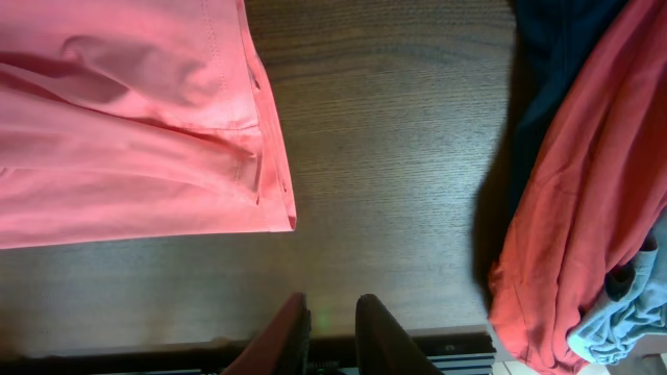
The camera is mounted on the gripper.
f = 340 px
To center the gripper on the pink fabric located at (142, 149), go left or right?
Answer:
Left.
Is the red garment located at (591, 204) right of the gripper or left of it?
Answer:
Right.
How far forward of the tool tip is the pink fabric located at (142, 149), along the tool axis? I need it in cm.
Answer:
Approx. 17.2 cm.
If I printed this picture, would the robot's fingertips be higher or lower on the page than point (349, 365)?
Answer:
Higher.
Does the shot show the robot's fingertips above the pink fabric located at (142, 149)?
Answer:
No.
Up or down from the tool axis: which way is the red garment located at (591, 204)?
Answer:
Down.
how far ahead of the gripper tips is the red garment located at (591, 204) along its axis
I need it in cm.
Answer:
Approx. 13.1 cm.
